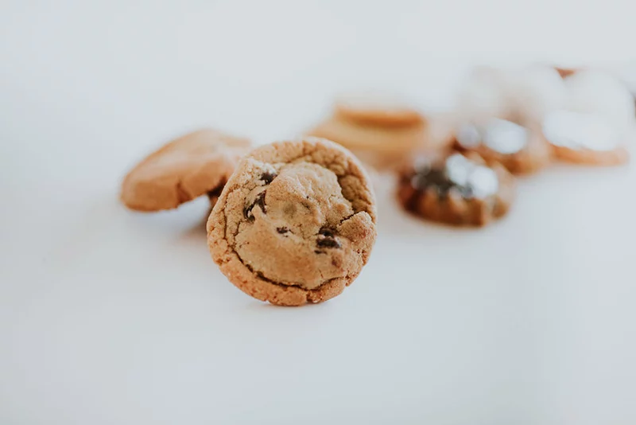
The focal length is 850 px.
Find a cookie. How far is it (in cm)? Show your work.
Position in the image: (293, 223)
Edges: (234, 283), (357, 159)
Size in pixels = √((357 - 234)² + (283 - 159)²) = 175 px
Actual size ≈ 6.3 cm
Depth = focal length × actual size / size in pixels = 850 × 6.3 / 175 = 30.6 cm
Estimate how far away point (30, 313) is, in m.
0.318
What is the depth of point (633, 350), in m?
0.324
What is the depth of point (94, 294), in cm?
32.7
